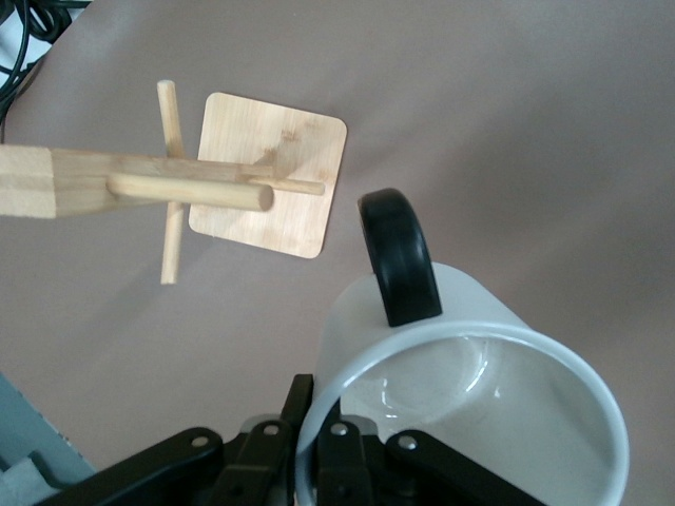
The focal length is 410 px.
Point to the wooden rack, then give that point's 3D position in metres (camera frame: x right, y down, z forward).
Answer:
(190,191), at (-0.059, -0.026, 0.159)

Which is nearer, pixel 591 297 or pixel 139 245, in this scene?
pixel 591 297

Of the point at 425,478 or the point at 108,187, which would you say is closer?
the point at 425,478

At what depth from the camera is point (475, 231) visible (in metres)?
0.47

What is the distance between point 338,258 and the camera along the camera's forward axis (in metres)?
0.49

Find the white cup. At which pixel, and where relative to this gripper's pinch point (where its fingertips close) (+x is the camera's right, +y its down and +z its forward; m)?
(464, 390), offset (0.070, 0.002, 0.031)

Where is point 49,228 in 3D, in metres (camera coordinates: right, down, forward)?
(-0.367, -0.037, 0.509)

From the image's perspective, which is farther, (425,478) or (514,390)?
(514,390)

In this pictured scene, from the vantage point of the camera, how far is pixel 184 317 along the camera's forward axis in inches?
20.46

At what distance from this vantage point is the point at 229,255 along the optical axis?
499 mm

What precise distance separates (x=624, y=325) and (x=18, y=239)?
75.3cm

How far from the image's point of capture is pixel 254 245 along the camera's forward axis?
48.4 cm

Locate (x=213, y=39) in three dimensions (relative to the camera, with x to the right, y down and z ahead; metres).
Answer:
(-0.141, -0.242, 0.450)

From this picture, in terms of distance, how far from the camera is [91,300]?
52.5 cm

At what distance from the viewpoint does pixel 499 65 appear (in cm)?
43.4

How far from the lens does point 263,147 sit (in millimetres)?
459

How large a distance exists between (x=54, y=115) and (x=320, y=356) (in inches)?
20.06

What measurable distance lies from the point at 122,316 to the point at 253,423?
18.65 inches

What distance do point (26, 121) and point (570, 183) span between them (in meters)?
0.64
